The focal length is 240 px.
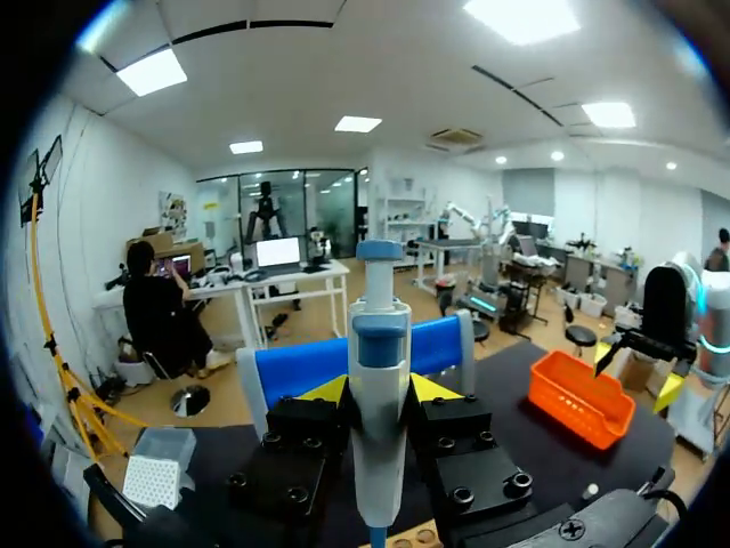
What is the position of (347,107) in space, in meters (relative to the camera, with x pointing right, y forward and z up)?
(-0.386, 2.530, 2.324)

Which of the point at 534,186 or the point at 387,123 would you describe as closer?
the point at 387,123

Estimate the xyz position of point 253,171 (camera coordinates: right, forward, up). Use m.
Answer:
(-2.838, 4.627, 2.629)

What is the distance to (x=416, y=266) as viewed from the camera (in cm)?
500.6

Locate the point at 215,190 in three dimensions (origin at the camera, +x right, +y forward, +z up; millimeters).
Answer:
(-3738, 4367, 2211)

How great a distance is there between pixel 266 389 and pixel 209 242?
573.9 centimetres

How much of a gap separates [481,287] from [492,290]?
0.154m

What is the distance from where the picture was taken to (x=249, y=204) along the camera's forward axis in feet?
15.837

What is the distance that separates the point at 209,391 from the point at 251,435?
1.518 metres

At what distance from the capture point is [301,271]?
5.805 feet

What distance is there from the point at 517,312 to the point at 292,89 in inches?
140.30

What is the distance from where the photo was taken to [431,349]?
29.9 centimetres

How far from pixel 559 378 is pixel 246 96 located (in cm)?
333.3

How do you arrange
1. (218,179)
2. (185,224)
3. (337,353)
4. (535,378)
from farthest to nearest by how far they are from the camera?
(218,179)
(185,224)
(535,378)
(337,353)

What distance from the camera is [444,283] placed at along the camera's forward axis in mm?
3048

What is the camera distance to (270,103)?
2098 millimetres

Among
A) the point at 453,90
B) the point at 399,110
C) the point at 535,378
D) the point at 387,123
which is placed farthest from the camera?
the point at 387,123

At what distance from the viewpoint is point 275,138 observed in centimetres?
343.9

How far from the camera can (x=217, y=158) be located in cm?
366.7

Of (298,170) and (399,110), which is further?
(298,170)

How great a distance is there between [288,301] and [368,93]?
2.915 metres

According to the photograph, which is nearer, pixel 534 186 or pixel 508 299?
pixel 508 299

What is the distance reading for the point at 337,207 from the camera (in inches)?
222.99
